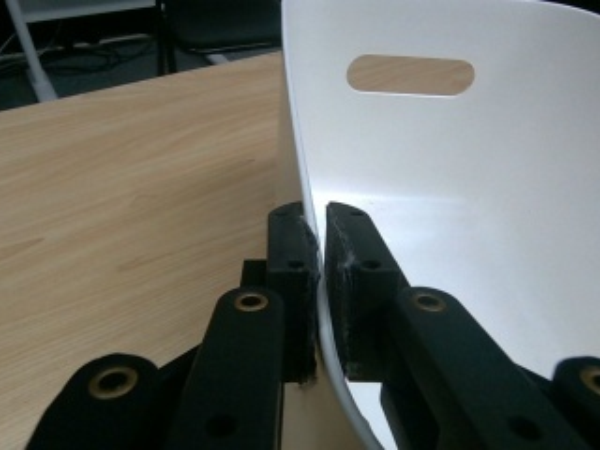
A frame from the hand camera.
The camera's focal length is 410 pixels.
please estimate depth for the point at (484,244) 28.9 cm.
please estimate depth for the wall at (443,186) 30.8 cm.
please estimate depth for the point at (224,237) 28.8 cm.
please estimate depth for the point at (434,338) 6.3 cm.
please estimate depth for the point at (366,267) 7.9 cm.
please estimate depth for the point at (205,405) 5.0 cm.
